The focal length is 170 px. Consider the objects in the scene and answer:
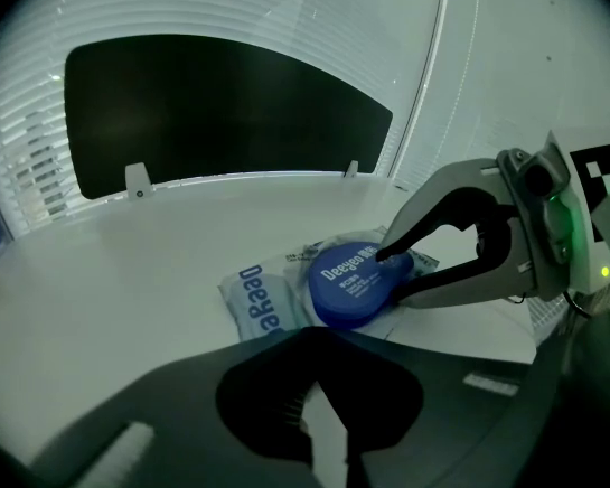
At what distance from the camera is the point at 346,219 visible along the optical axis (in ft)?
0.84

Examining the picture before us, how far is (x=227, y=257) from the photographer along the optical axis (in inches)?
6.02

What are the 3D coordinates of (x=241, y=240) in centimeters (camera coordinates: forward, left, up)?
(17.7, 6.9, 0.4)

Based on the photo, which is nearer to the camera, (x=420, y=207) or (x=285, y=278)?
(x=420, y=207)

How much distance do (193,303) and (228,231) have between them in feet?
0.31

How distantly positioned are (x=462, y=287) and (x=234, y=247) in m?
0.19

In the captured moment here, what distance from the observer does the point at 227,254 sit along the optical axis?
156mm

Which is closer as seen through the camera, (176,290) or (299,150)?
(176,290)

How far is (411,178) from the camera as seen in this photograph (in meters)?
0.63

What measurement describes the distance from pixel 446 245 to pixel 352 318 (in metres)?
0.28

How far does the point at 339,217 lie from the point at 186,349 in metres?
0.24

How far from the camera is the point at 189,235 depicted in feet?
0.55

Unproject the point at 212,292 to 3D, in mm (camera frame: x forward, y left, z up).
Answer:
(122, 73, -38)

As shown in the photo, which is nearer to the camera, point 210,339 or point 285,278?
point 210,339

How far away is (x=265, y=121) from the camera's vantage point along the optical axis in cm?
28.0

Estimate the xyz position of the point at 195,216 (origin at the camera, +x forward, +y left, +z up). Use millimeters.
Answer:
(196, 141, 35)

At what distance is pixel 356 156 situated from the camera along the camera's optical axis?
1.532 feet

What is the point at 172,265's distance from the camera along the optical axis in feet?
0.43

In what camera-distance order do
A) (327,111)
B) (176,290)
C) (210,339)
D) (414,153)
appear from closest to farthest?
(210,339)
(176,290)
(327,111)
(414,153)

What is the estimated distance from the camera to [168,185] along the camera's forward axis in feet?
0.82

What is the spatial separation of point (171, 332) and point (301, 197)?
26.4 cm

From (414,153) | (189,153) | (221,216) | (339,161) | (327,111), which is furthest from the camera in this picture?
(414,153)

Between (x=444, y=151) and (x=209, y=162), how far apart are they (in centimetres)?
78.4
